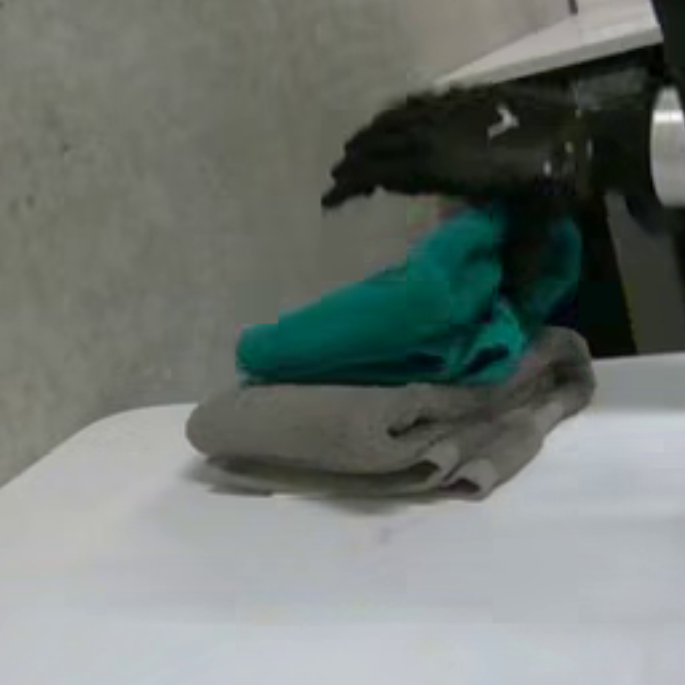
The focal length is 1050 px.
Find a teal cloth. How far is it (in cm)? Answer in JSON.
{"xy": [434, 319], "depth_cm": 59.0}
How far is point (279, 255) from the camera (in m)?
1.30
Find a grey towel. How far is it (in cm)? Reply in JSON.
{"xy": [322, 440], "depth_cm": 62.1}
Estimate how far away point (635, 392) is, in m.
0.66
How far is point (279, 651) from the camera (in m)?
0.50
